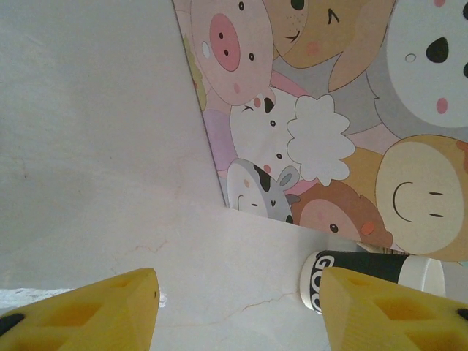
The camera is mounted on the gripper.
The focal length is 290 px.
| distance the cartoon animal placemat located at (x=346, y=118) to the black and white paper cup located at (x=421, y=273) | 0.155 metres |
